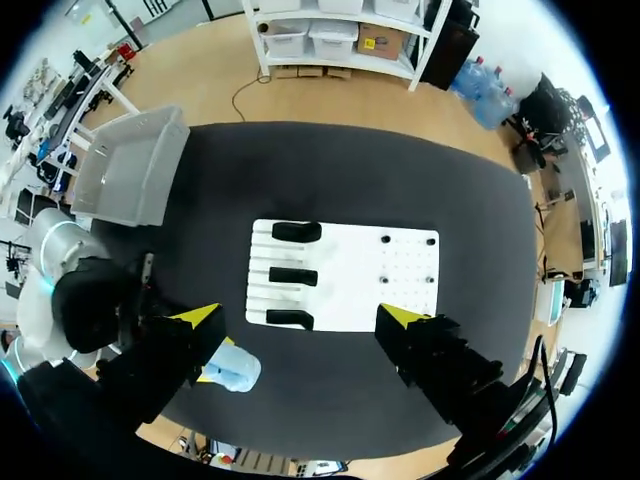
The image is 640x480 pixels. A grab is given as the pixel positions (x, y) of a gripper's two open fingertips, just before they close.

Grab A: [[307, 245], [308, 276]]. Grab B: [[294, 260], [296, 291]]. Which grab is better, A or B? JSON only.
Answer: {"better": "B", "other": "finger_hits_object"}

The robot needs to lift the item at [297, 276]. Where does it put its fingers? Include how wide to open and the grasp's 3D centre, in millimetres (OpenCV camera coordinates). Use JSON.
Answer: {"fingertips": [[292, 290], [296, 261]], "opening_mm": 41, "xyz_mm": [-18, 58, 290]}

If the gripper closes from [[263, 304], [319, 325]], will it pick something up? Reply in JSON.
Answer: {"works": true}

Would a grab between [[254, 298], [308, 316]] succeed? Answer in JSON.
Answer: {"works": false, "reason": "finger_hits_object"}

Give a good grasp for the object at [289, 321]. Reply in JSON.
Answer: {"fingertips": [[290, 330], [292, 302]]}

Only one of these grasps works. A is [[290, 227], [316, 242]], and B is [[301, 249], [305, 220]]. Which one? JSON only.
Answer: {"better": "B", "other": "too_narrow"}

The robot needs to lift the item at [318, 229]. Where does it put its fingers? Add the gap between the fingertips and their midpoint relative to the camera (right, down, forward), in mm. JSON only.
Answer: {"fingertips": [[295, 251], [299, 218]], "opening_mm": 48, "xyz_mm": [-14, 1, 299]}

